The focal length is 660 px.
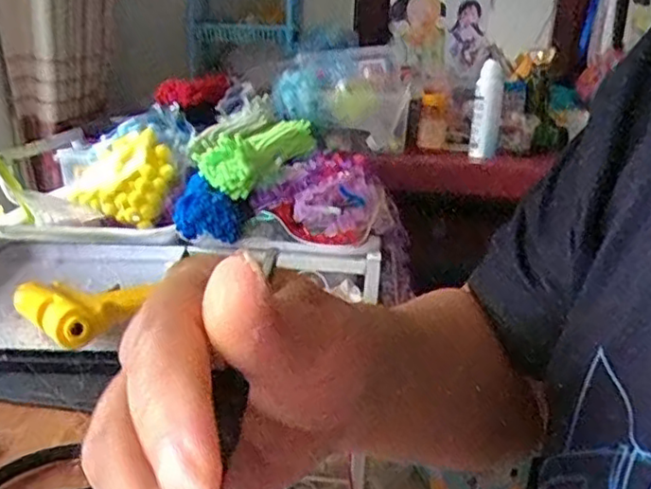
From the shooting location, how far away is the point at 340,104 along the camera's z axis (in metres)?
1.079

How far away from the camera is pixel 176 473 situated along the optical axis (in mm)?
122

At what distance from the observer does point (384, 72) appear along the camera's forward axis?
1123 mm

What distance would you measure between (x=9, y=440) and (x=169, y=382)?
297mm

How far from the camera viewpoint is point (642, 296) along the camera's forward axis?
0.777 feet

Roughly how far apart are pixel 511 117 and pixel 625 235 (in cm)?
98.3

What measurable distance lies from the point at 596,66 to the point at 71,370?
1.274 metres

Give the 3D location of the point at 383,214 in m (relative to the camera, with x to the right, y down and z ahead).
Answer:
(0.070, -0.036, 0.802)

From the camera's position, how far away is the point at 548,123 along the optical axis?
1.194 m

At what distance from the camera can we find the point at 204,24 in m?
1.490

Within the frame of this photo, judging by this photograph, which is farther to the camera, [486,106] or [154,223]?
[486,106]

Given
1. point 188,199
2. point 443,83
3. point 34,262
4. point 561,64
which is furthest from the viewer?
point 561,64

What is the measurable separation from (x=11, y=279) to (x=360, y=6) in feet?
3.348

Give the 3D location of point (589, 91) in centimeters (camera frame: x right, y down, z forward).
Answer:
(53.0, -30.7, 135.0)

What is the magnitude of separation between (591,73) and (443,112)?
41.5cm

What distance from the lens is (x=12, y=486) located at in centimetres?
33.3

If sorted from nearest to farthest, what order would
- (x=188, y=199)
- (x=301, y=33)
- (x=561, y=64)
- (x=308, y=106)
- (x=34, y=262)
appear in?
1. (x=34, y=262)
2. (x=188, y=199)
3. (x=308, y=106)
4. (x=561, y=64)
5. (x=301, y=33)

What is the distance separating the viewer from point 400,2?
1.427 metres

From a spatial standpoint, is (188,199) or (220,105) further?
(220,105)

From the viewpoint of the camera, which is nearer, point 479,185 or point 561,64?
point 479,185

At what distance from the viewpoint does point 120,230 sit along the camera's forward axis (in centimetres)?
75.7

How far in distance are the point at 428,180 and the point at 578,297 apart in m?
0.862

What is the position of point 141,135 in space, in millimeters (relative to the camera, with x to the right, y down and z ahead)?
(-237, -141, 830)
